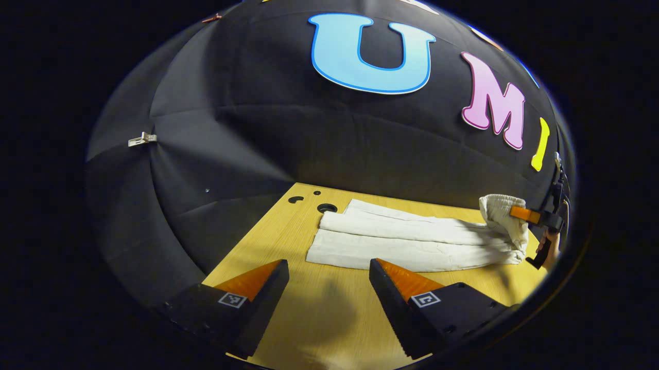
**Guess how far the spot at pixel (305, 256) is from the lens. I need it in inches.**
The spot at pixel (305, 256) sits about 10.4 inches away.

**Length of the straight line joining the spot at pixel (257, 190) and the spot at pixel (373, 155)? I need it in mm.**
Looks like 386 millimetres.

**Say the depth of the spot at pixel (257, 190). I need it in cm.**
Somewhere near 51.5 centimetres.

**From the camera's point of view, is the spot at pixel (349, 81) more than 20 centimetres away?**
Yes.

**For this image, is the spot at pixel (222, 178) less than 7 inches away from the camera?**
No.

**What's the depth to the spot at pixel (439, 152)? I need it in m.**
Depth: 0.370 metres.

